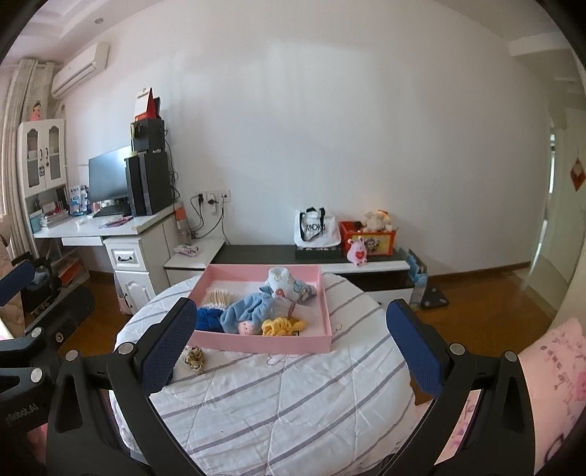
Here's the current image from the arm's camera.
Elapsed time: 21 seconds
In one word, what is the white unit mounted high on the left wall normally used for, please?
Cooling

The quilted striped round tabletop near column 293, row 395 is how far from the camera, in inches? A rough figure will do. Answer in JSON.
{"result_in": 11}

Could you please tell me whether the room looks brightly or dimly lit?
Brightly lit

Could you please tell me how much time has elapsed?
21 seconds

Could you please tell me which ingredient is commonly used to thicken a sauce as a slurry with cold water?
Cornstarch

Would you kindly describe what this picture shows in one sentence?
A pink bin of soft toys sits on a round, striped quilted surface in a room with a white desk and a plain pale wall, with black gripper parts at the edges of the view.

